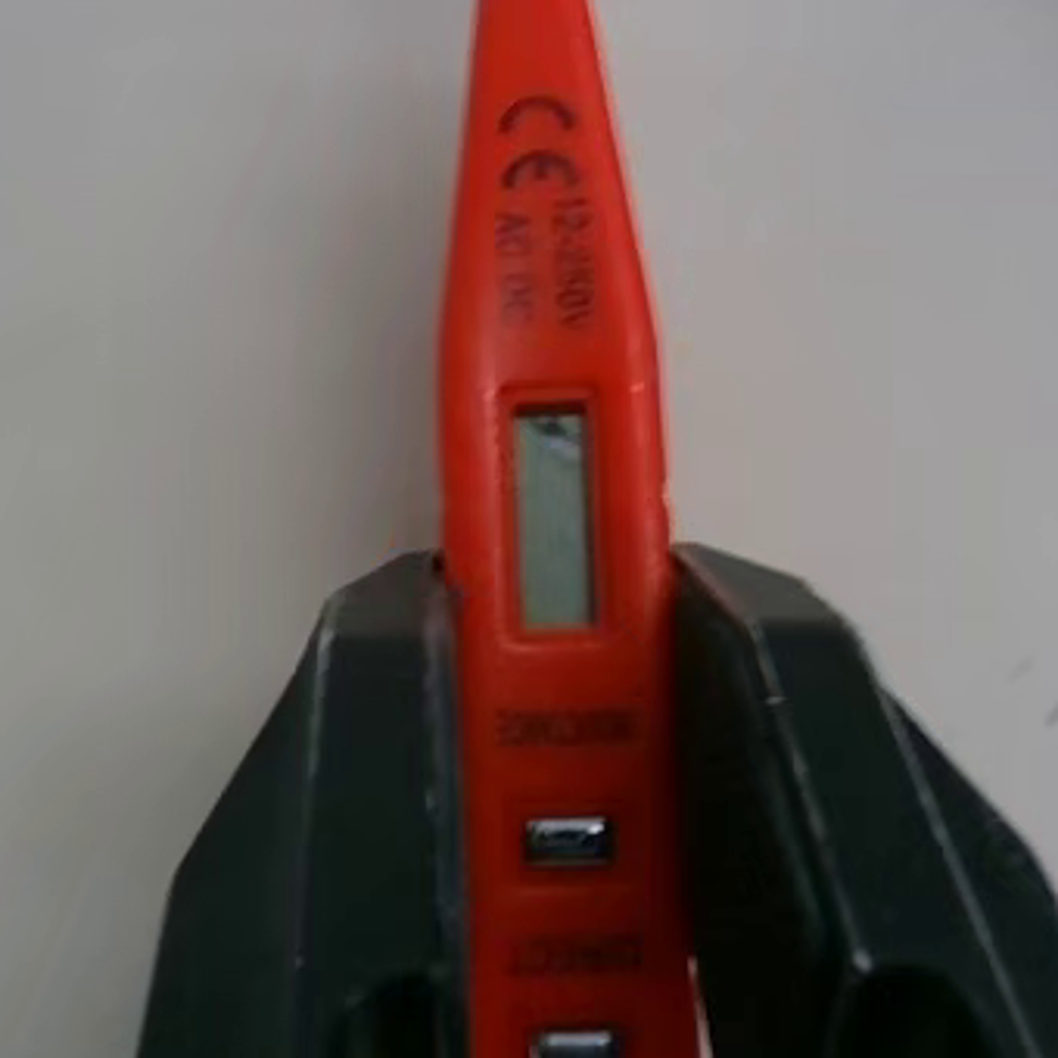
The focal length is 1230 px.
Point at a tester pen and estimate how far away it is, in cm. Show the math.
Pixel: (558, 318)
Edge pixels: (444, 512), (668, 501)
Size in the image = √((668 - 444)² + (512 - 501)²) = 224 px
Actual size ≈ 1.6 cm
Depth = focal length · actual size / size in the image = 1230 · 1.6 / 224 = 8.8 cm
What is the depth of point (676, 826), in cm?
8.2
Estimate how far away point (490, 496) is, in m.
0.088
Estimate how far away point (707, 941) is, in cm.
7.5
